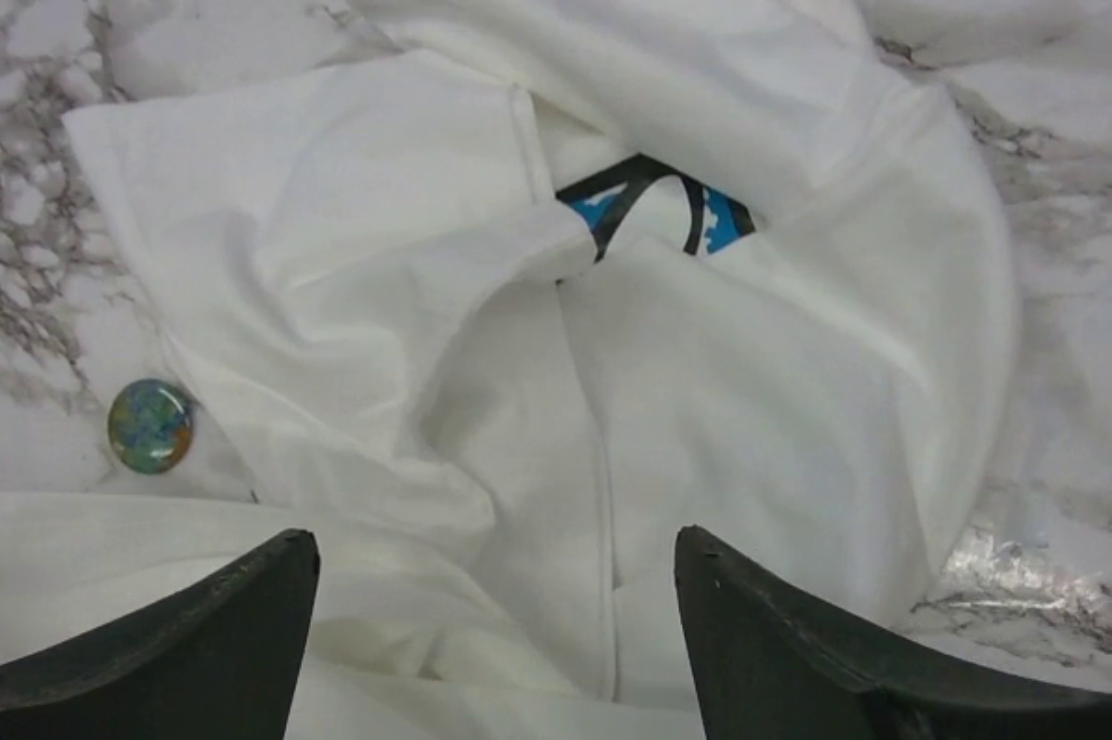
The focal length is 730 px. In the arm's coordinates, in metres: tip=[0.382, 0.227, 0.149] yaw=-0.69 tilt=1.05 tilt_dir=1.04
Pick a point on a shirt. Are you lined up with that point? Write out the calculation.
Shirt: at (480, 372)
Where the gripper would land if it went straight down: (602, 555)
Error right in the picture ≈ -0.031 m
Error up in the picture ≈ 0.061 m
Picture right, in the arm's axes = (cos(yaw), sin(yaw)) = (cos(-0.69), sin(-0.69)) = (0.771, -0.637)
Picture up, in the arm's axes = (-sin(yaw), cos(yaw)) = (0.637, 0.771)
Move = error right × picture right + error up × picture up = -0.031 × (0.771, -0.637) + 0.061 × (0.637, 0.771) = (0.015, 0.067) m
New position = tip + move = (0.382, 0.227) + (0.015, 0.067) = (0.397, 0.294) m
Length of the move = √(0.015² + 0.067²) = 0.069 m
Lined up (within 0.02 m)? 0.069 ≥ 0.02, so no
